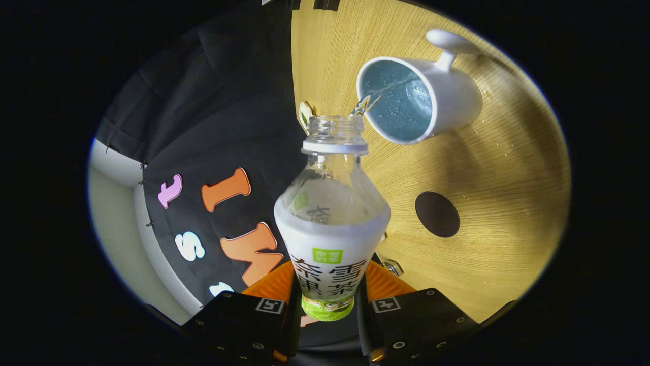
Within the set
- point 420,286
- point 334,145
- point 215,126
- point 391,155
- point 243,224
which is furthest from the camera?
point 215,126

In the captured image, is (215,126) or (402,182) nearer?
(402,182)

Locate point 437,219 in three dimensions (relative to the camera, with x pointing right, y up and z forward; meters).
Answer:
(0.215, -0.069, 0.276)

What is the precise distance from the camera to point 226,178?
29.94 inches

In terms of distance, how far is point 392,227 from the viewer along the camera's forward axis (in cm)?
46.0

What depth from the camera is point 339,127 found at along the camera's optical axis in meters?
0.070

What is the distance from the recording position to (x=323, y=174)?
77mm

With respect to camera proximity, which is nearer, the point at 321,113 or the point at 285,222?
the point at 285,222

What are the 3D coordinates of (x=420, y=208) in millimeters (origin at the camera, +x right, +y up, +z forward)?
(192, -46, 313)

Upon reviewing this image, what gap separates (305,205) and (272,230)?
2.309ft

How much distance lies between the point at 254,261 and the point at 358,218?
0.788 m

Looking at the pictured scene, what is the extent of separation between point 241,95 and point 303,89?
2.194ft

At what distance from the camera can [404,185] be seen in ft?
1.091

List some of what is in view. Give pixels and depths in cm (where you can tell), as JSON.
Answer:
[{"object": "table", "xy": [508, 203]}, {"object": "coaster", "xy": [436, 214], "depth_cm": 27.3}, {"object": "bottle", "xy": [329, 223], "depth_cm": 6.8}, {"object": "cup", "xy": [447, 99]}]

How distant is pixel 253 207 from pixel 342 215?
0.755 m

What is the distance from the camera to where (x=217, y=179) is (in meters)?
0.759

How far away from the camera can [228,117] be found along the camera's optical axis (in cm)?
85.2

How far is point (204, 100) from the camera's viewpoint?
2.321 feet
